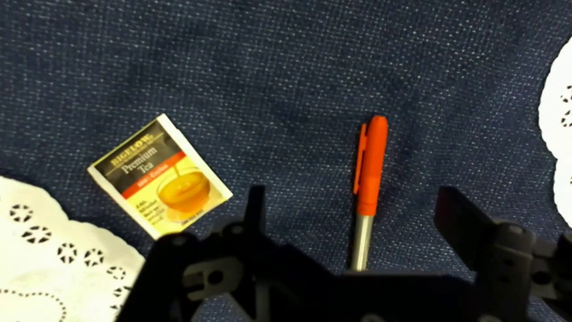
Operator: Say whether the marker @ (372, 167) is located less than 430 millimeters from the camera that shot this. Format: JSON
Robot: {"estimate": true}
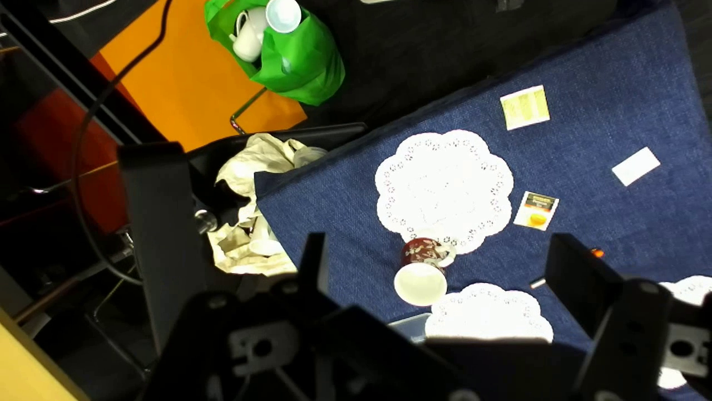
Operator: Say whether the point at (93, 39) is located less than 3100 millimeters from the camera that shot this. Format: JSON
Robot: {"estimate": true}
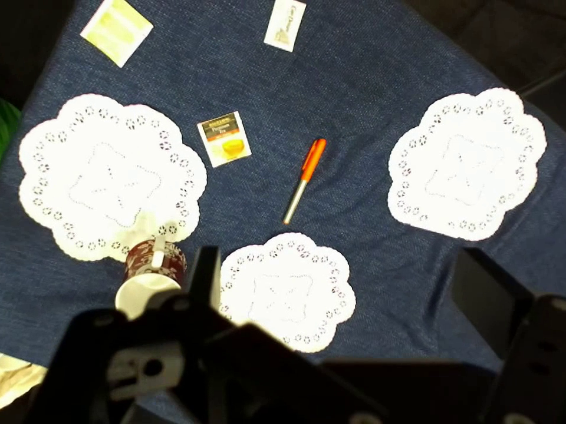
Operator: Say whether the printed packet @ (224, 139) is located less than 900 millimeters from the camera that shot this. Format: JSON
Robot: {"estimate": true}
